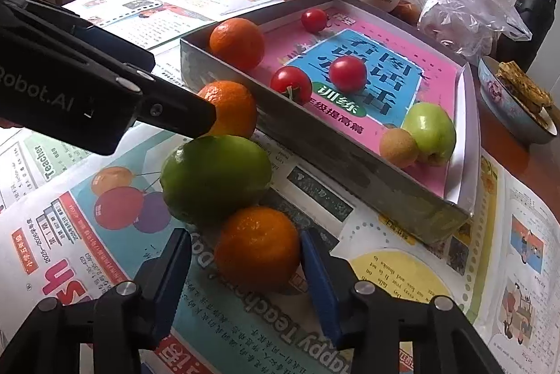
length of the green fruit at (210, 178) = 5 cm
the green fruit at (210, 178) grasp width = 4 cm
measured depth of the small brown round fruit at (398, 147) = 15 cm
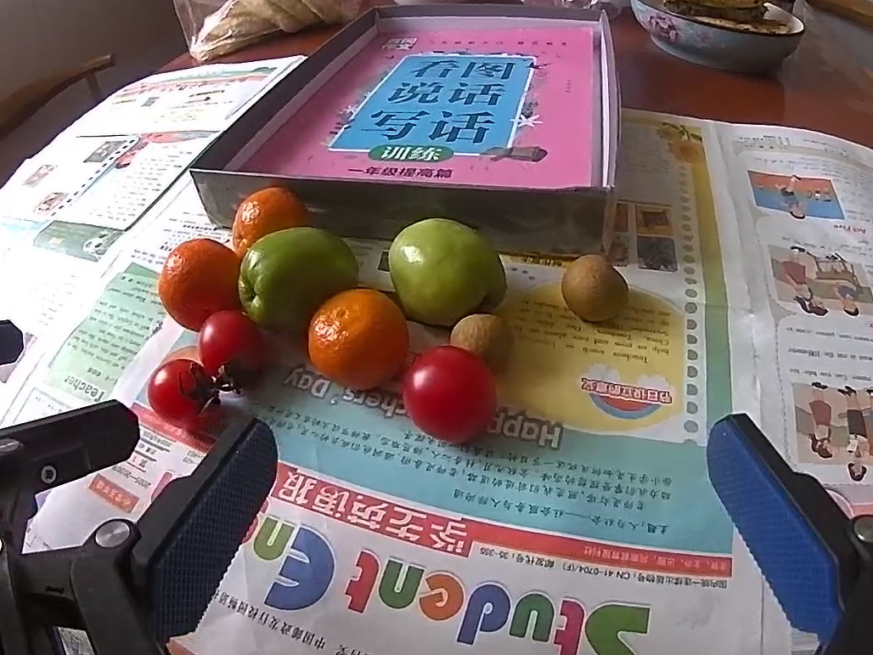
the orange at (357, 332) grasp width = 4 cm
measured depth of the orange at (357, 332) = 18 cm
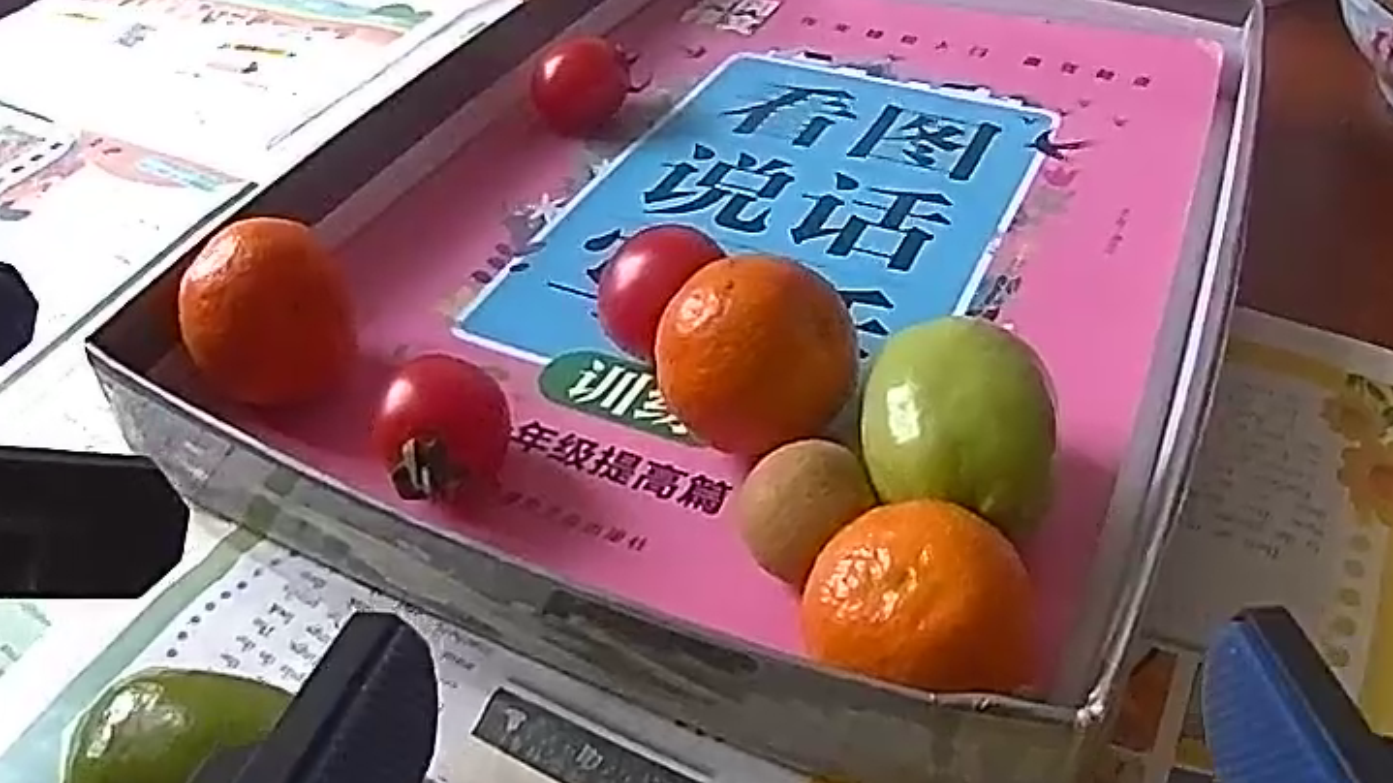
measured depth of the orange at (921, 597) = 18 cm
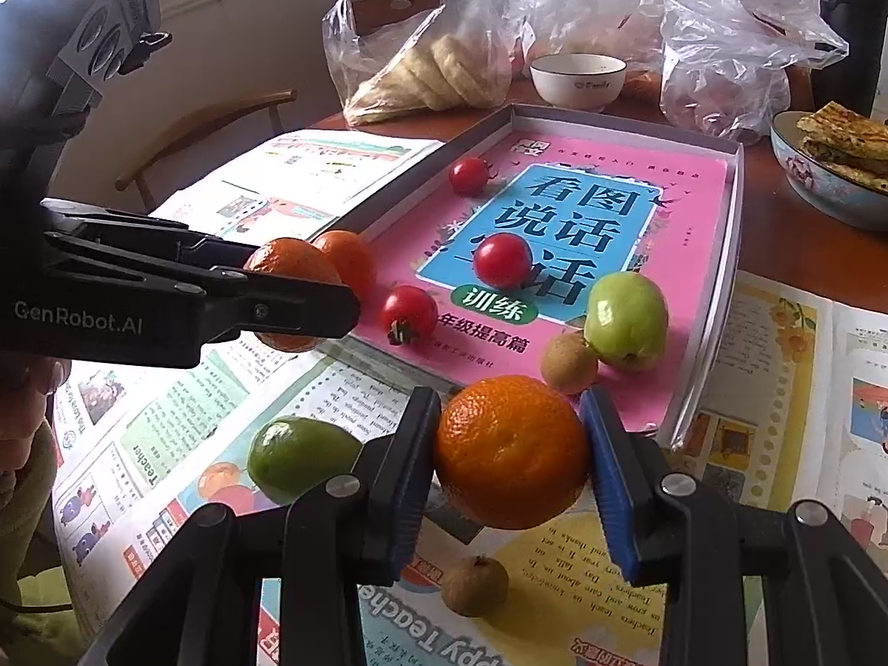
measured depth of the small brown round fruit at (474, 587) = 13 cm
